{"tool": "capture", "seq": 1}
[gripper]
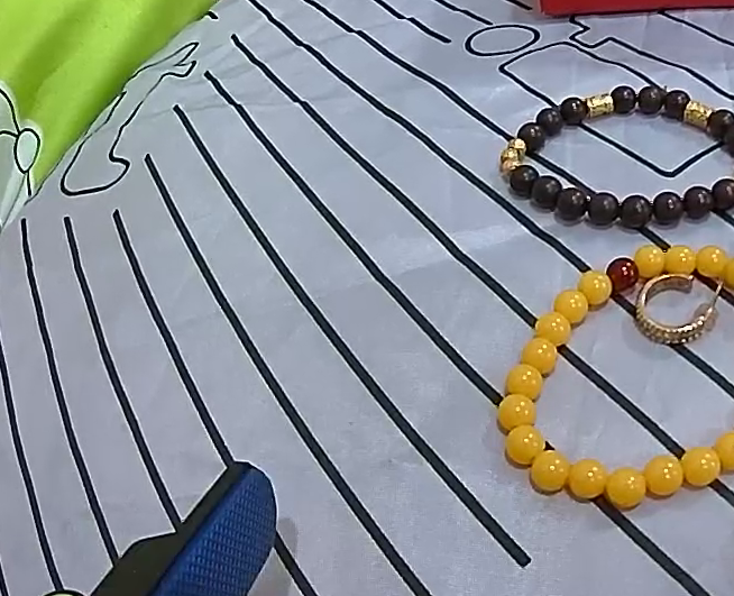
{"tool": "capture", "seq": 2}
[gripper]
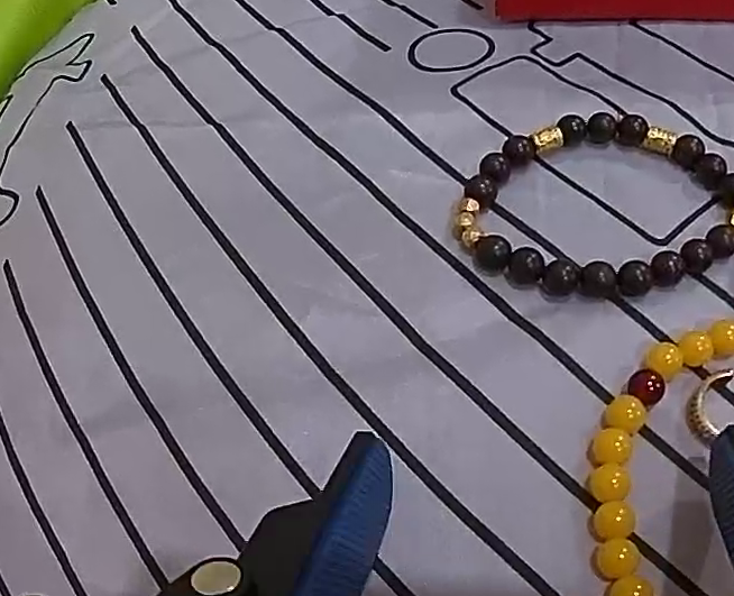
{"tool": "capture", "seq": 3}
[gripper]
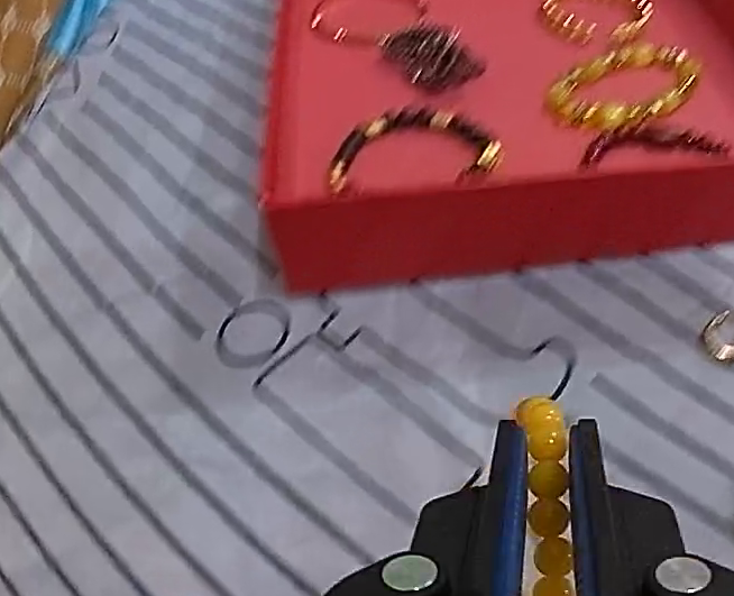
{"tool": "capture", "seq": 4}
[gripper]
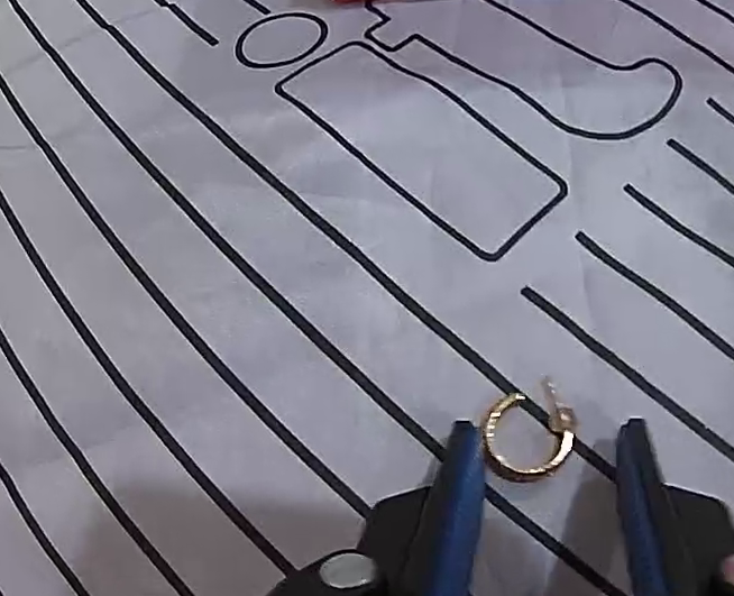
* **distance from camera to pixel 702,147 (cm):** 15.2
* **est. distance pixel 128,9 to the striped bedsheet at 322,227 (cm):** 11.2
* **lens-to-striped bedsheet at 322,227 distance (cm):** 15.4
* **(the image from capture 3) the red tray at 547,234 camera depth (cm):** 22.7
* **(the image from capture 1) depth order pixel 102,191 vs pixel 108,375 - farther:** pixel 102,191
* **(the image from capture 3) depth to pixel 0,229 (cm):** 28.1
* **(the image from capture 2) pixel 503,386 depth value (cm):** 13.7
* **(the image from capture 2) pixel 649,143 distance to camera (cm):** 16.2
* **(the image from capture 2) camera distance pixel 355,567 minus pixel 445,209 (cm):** -6.2
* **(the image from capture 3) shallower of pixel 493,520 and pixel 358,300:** pixel 493,520
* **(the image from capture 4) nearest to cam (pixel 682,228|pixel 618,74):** pixel 682,228
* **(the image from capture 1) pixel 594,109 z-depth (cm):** 18.7
